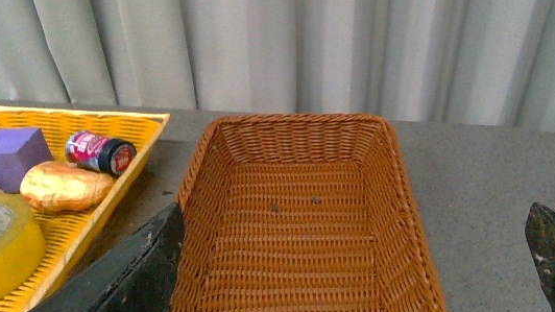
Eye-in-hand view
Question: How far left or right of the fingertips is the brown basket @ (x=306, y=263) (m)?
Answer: Approximately 0.015 metres to the left.

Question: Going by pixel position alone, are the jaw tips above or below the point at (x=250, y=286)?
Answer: The jaw tips appear above the point at (x=250, y=286) in the photo.

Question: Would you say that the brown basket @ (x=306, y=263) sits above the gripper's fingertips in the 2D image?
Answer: No.

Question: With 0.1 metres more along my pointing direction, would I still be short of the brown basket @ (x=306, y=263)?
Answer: Yes.

